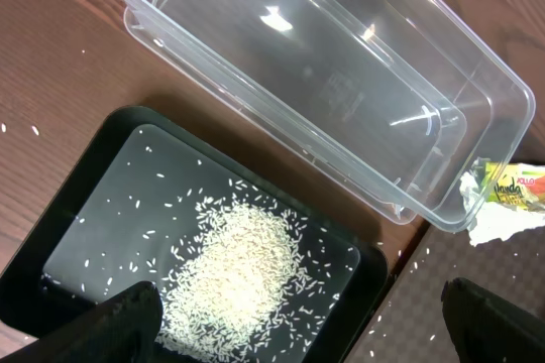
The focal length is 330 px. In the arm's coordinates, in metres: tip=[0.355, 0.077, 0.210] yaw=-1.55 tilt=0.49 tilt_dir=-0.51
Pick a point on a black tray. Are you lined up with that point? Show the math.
Black tray: at (91, 227)
Going straight down, the gripper lands at: (237, 210)
Gap right in the picture ~ -0.121 m
Gap up in the picture ~ -0.012 m
Picture right, in the arm's axes = (cos(yaw), sin(yaw)) = (cos(-1.55), sin(-1.55)) = (0.021, -1.000)
Picture up, in the arm's axes = (-sin(yaw), cos(yaw)) = (1.000, 0.021)
Move = gap right * picture right + gap up * picture up = -0.121 * (0.021, -1.000) + (-0.012) * (1.000, 0.021) = (-0.015, 0.121) m
New position = tip + move = (0.355, 0.077) + (-0.015, 0.121) = (0.340, 0.198) m
Distance to move = sqrt((-0.015)**2 + 0.121**2) = 0.122 m
Lined up (within 0.02 m)? 0.122 >= 0.02, so no
